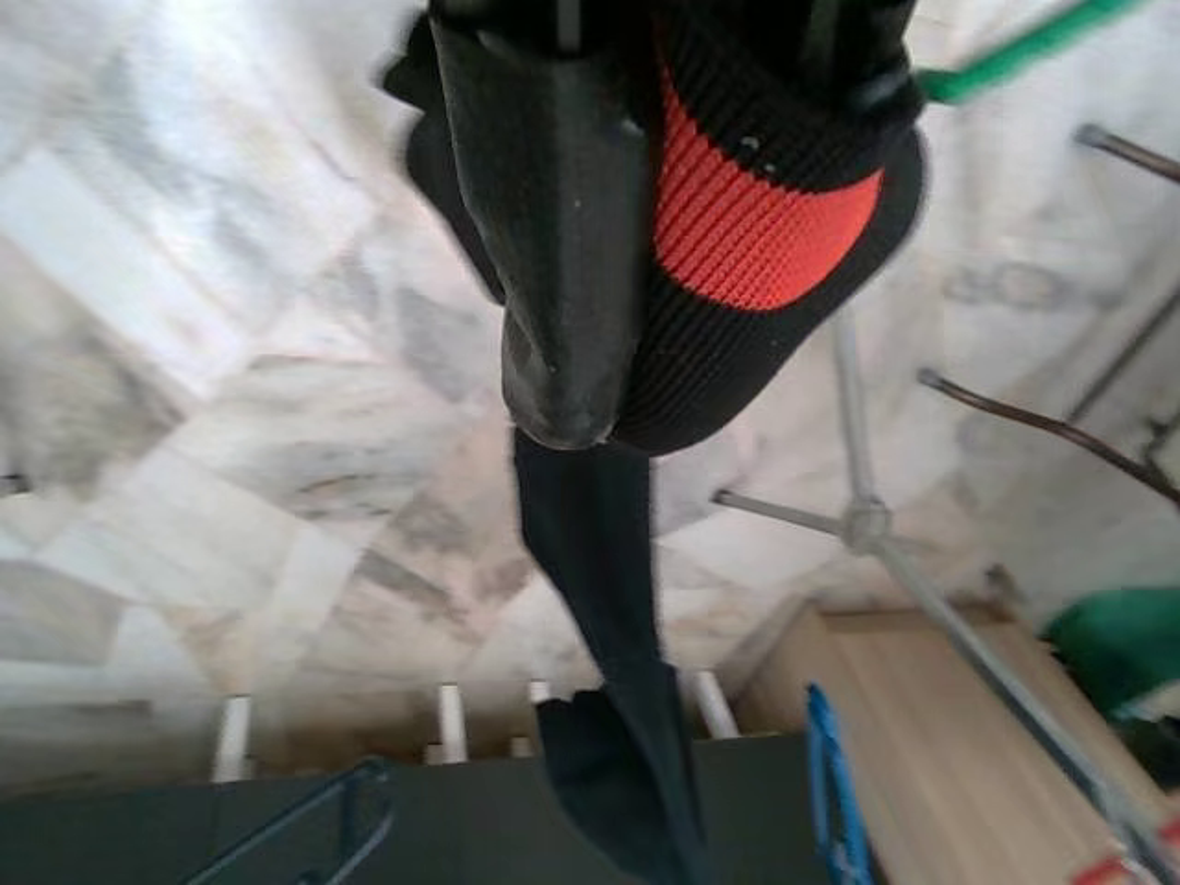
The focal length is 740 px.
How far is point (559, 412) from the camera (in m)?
0.086
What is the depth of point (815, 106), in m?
0.063
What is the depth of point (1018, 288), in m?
1.135
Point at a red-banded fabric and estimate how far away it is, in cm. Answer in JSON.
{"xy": [743, 240], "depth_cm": 6.7}
